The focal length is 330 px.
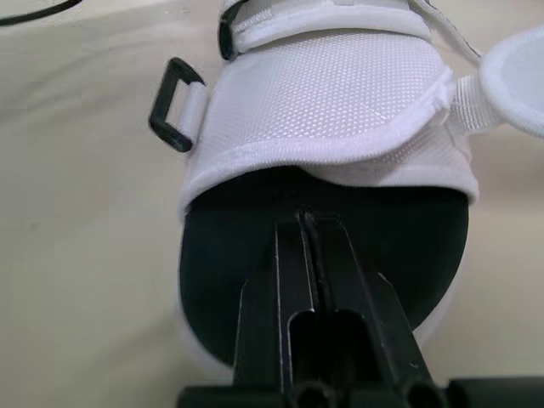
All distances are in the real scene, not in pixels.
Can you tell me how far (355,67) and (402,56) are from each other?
0.056 ft

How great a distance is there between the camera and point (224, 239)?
0.315 feet

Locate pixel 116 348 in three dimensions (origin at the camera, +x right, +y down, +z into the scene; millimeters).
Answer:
(-46, 42, 96)

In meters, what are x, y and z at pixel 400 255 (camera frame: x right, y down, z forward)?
(0.036, 0.014, 0.094)

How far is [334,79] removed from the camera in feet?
0.308

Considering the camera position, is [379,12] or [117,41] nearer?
[379,12]

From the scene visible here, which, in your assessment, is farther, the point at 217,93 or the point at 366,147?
the point at 217,93

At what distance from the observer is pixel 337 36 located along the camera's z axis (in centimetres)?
10.5

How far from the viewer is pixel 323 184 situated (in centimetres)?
10.5

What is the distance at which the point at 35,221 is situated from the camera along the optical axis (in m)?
0.132

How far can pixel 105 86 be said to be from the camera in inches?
8.06

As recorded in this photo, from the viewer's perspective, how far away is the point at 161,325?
0.099 meters

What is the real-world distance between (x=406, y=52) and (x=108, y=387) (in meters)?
0.131

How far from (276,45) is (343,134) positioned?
0.050 m

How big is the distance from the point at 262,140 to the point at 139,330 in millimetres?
67

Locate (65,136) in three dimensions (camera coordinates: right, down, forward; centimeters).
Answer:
(-10.8, -3.6, 17.0)

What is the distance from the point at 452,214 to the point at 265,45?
84mm

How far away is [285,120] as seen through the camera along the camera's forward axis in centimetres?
8.7

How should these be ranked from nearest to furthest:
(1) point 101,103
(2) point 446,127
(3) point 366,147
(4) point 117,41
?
(3) point 366,147, (2) point 446,127, (1) point 101,103, (4) point 117,41

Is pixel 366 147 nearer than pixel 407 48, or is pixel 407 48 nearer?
pixel 366 147

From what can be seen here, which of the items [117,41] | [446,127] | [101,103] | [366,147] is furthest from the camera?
[117,41]

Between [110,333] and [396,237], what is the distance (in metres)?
0.090

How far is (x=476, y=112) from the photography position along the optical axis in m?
0.102
